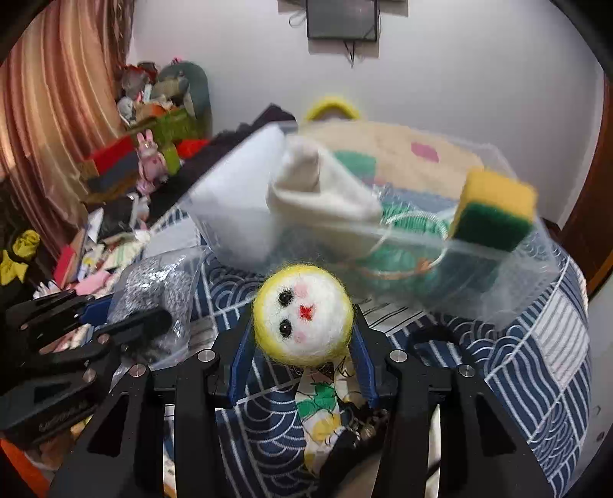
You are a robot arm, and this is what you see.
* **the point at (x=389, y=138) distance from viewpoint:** 62.6 centimeters
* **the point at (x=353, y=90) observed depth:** 115.3 centimeters
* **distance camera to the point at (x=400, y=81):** 102.3 centimeters
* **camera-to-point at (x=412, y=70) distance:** 94.4 centimeters
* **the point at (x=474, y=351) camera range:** 12.1 centimeters
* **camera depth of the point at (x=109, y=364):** 7.8 centimeters
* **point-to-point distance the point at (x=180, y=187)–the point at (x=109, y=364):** 71.5 centimeters
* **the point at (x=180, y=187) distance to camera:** 67.3 centimeters
